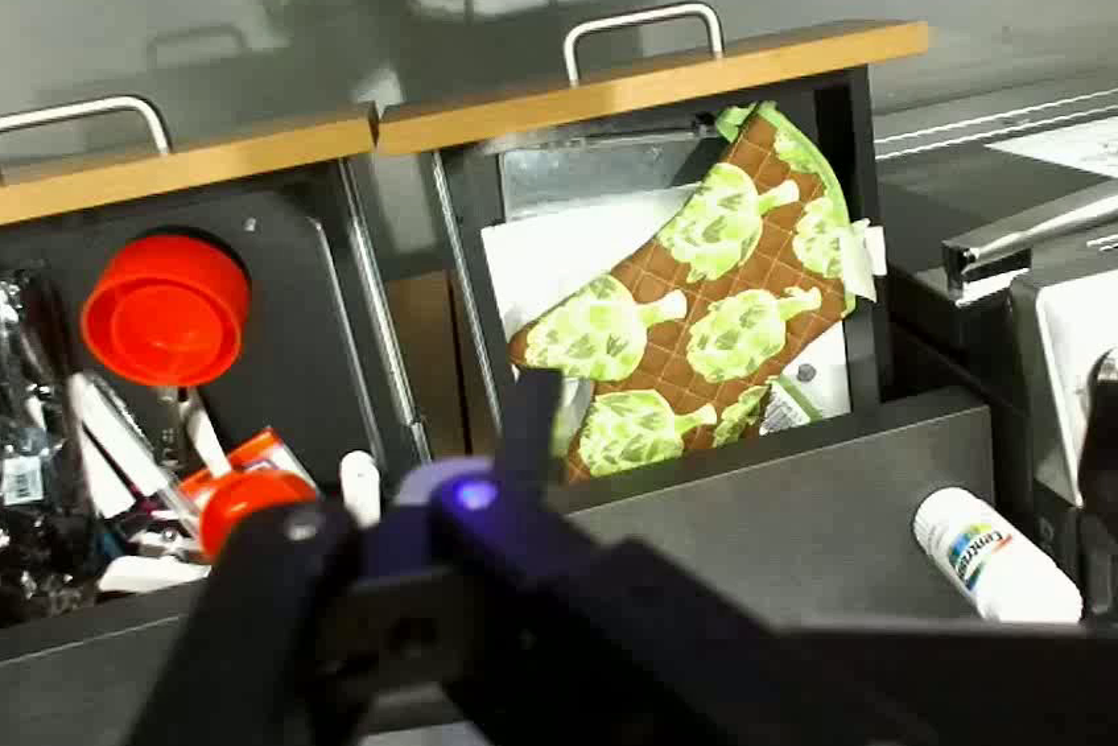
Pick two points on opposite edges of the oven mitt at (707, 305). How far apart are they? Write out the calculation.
Actual span ≈ 26.9 cm
Edge pixels: (566, 456), (832, 173)
Span in the image = √((832 − 566)² + (456 − 173)²) = 388 px
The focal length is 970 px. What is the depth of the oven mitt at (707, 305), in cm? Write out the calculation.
Distance = focal length × actual span / span in the image = 970 × 26.9 / 388 = 67.2 cm
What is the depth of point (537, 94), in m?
0.594
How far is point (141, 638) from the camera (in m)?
0.567
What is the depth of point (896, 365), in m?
0.771
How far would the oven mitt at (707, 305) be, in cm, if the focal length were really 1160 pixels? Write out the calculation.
Distance = focal length × actual span / span in the image = 1160 × 26.9 / 388 = 80.4 cm
